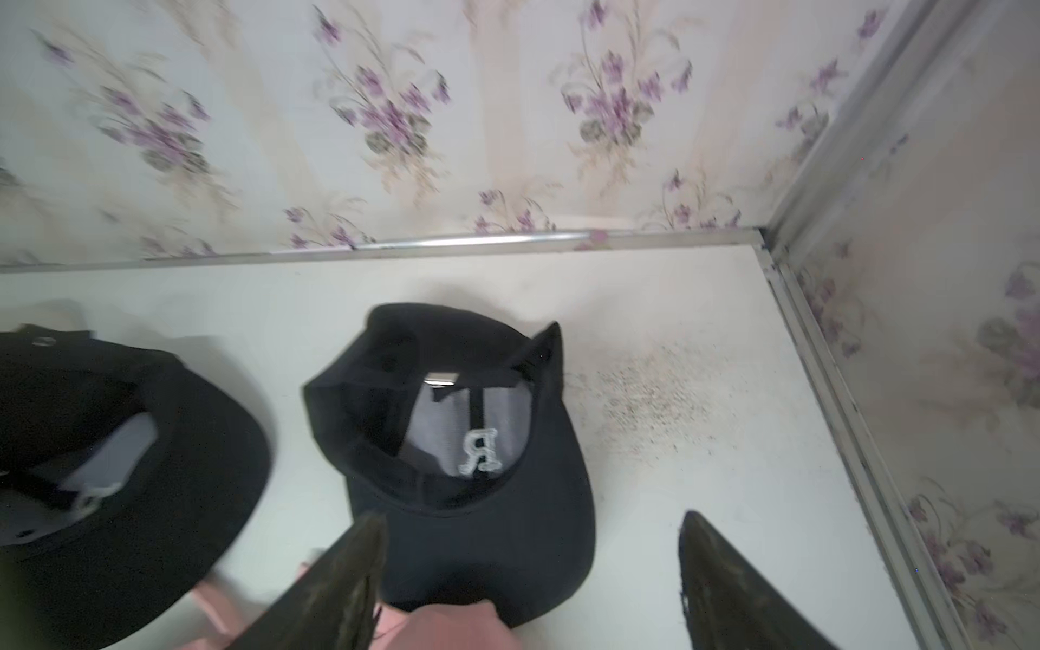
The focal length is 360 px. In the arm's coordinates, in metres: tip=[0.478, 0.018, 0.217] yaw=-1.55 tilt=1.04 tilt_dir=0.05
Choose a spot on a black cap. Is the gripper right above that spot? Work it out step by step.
Black cap: pixel (493, 522)
Where the gripper would land: (537, 560)
Gap right in the image ≈ -0.031 m
Gap up in the image ≈ 0.021 m
Image right, in the arm's axes = (cos(yaw), sin(yaw)) = (cos(-1.55), sin(-1.55)) = (0.021, -1.000)
Image up, in the arm's axes = (-sin(yaw), cos(yaw)) = (1.000, 0.021)
Move = gap right × image right + gap up × image up = -0.031 × (0.021, -1.000) + 0.021 × (1.000, 0.021) = (0.020, 0.031) m
New position = tip + move = (0.478, 0.018) + (0.020, 0.031) = (0.498, 0.049) m
Distance to move = √(0.020² + 0.031²) = 0.037 m
Lined up (within 0.02 m)? 0.037 ≥ 0.02, so no
